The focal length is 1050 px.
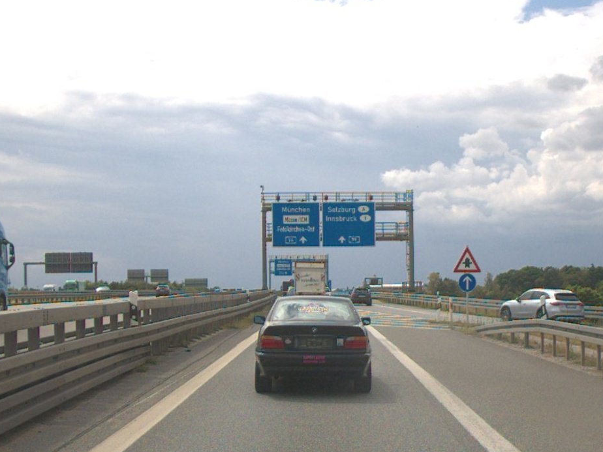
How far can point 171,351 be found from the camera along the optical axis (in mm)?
23762

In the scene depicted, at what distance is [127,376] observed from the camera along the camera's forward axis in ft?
57.3

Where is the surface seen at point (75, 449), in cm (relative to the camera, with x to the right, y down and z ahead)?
(-210, 198, 979)

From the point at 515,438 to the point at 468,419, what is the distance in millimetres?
1572

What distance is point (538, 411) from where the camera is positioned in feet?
41.3

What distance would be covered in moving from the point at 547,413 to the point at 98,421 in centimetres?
529

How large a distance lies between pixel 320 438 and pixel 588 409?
4229 millimetres

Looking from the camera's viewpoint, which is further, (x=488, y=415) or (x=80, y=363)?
(x=80, y=363)

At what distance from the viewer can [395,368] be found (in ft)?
63.1

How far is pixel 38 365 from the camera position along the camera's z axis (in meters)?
11.3

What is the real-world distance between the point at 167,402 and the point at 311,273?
60.0 m

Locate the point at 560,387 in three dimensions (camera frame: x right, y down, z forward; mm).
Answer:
(3956, 2347, 15865)

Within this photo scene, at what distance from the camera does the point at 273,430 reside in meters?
10.9

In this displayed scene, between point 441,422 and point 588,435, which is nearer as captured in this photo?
point 588,435

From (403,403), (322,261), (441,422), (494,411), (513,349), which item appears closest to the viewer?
(441,422)

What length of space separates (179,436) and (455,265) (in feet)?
110

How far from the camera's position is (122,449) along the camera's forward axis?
32.1ft

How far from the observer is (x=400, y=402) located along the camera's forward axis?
44.8ft

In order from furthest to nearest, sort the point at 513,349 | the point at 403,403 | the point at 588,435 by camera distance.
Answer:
the point at 513,349
the point at 403,403
the point at 588,435

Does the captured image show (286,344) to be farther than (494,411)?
Yes

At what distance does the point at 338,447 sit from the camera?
32.2 ft

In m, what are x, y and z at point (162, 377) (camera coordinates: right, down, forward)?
(-2.30, 2.39, 17.48)

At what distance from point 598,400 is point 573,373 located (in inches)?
171
